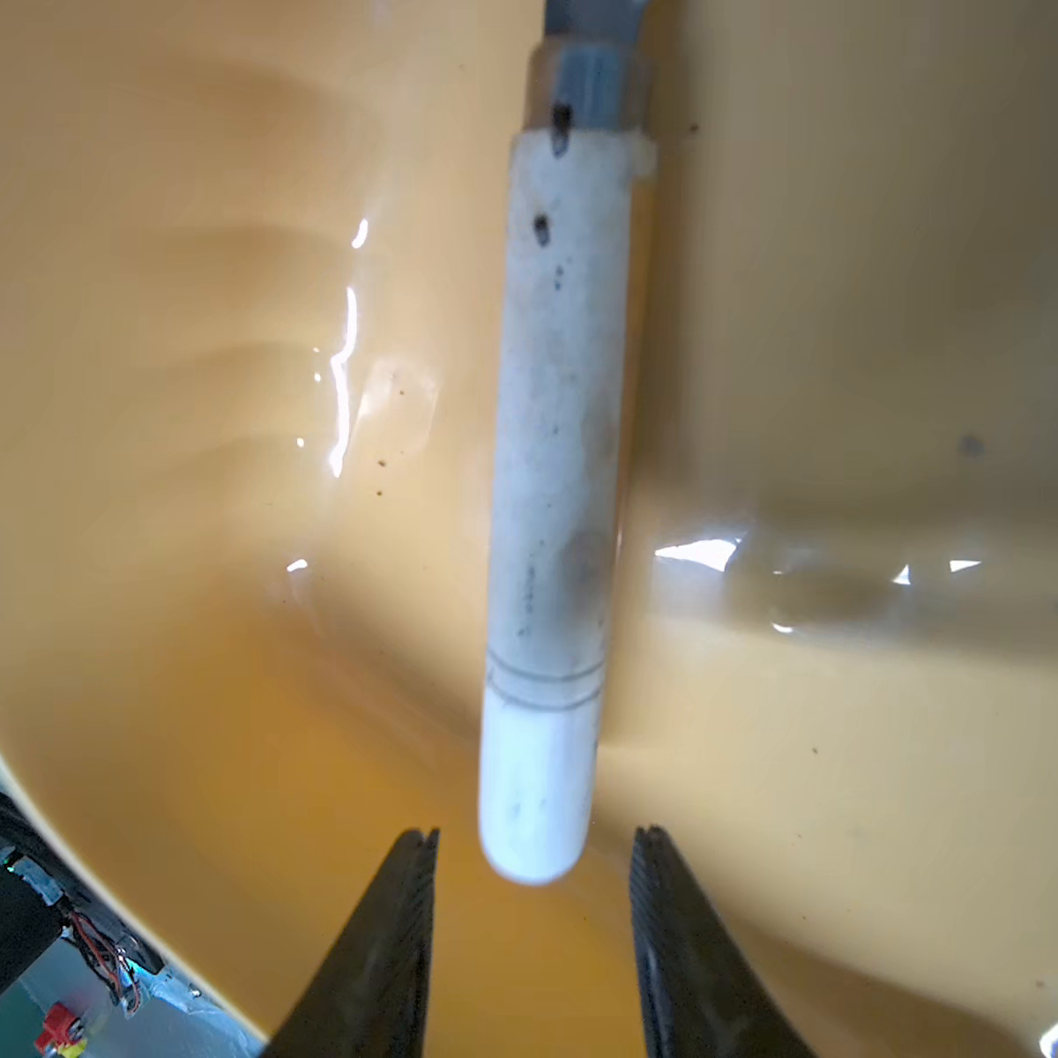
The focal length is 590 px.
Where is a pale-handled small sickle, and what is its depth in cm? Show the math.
Location: (552, 512)
Opposite edges: (497, 433), (621, 445)
Apparent size = √((621 − 497)² + (445 − 433)²) = 125 px
True size ≈ 1.9 cm
Depth = focal length × true size / apparent size = 590 × 1.9 / 125 = 9.0 cm
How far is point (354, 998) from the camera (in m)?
0.064
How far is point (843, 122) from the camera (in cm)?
7.4
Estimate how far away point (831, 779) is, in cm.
11.5
